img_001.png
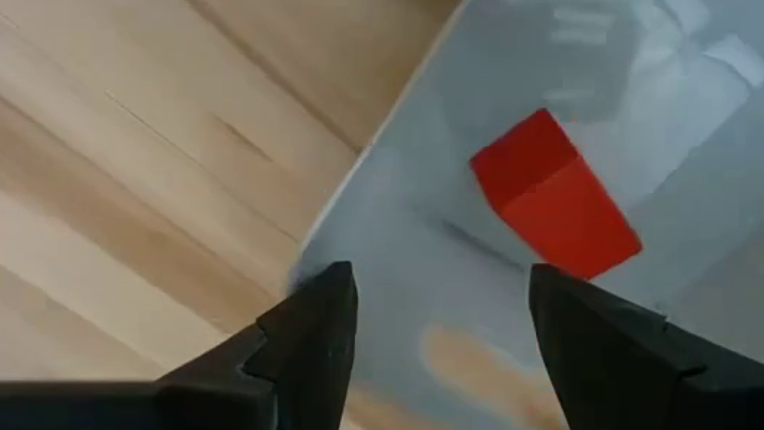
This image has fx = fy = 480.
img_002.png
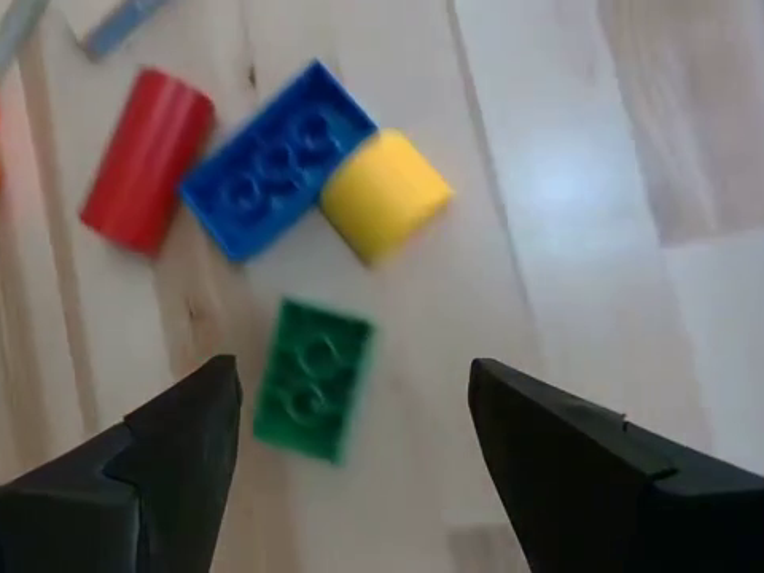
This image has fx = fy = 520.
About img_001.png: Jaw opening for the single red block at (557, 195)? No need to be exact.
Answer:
1in
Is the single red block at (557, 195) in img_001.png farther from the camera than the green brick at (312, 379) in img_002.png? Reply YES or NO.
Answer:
NO
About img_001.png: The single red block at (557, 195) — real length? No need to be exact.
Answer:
2in
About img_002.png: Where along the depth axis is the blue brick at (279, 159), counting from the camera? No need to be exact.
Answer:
7in
